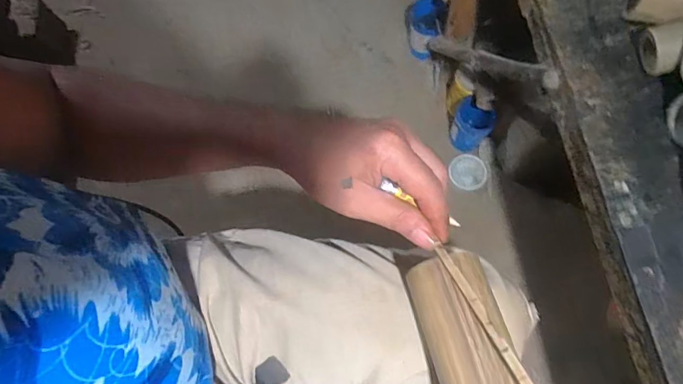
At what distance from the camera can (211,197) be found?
39.45 inches

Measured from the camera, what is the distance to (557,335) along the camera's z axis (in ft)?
3.005

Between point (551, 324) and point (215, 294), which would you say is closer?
point (215, 294)

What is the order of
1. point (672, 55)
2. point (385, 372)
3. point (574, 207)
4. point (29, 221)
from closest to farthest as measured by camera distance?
point (29, 221) < point (385, 372) < point (672, 55) < point (574, 207)

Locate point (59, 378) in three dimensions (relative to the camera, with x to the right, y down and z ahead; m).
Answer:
(-0.142, 0.094, 0.213)

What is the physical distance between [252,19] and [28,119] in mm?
1254

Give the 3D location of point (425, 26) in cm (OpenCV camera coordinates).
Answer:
(20.5, -40.6, 103.7)

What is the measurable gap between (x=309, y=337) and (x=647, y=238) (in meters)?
0.340

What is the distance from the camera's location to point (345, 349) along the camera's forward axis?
359 millimetres

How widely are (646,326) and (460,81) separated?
2.343ft

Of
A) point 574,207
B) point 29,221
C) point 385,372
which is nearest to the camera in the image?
point 29,221

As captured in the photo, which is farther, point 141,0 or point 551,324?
point 141,0

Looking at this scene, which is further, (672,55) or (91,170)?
(672,55)

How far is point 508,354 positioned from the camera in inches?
10.03

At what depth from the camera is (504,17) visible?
2.868 ft

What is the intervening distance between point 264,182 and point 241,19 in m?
0.708

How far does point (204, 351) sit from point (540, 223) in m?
0.821

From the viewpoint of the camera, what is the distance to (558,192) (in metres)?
0.910

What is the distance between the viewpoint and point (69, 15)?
124.6cm

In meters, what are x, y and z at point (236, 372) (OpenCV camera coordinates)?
(-0.095, 0.164, 0.385)

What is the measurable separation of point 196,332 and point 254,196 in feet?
2.211

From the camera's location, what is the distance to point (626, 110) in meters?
0.470

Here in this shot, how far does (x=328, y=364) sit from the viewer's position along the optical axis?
37.0cm
